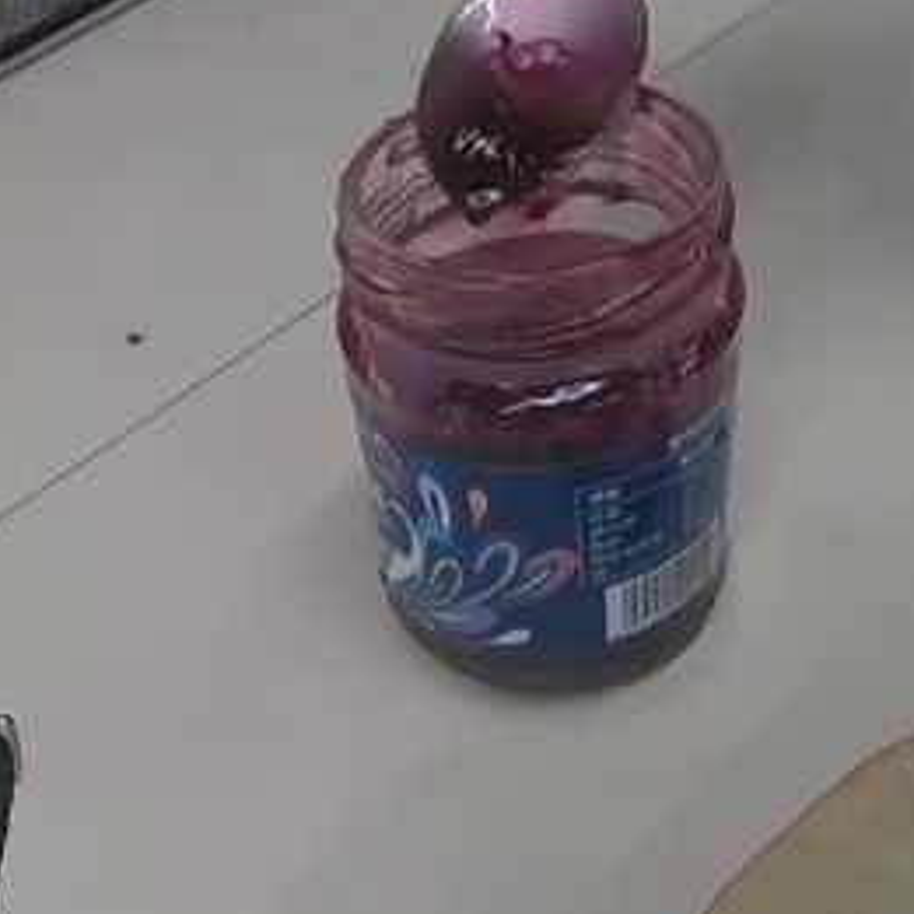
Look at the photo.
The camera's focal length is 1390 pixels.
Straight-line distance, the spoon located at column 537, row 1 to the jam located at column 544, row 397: 4.9 centimeters.
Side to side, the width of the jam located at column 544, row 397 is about 5.2 centimeters.
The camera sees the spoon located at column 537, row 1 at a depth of 17.1 centimeters.
